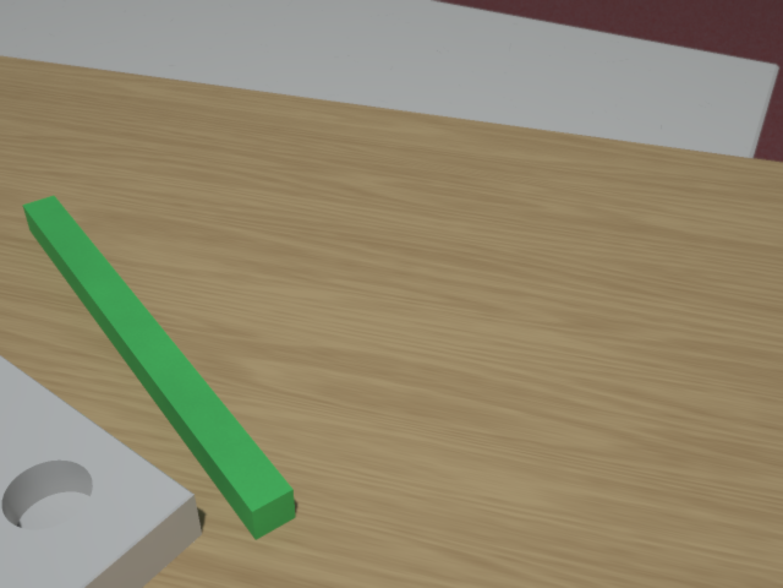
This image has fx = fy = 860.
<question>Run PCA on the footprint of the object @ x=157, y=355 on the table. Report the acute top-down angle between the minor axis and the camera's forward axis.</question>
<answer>About 53 degrees</answer>
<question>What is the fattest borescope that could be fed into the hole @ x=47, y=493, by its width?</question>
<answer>About 2.3 cm</answer>
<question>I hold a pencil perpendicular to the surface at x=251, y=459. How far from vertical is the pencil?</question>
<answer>About 0 degrees</answer>
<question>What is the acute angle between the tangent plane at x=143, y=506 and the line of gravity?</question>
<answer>About 90 degrees</answer>
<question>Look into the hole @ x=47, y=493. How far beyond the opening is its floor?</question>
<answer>About 1.4 cm</answer>
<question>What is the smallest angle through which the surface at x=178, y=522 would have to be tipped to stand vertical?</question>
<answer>About 0 degrees</answer>
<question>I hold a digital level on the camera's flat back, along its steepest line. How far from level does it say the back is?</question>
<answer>About 52 degrees</answer>
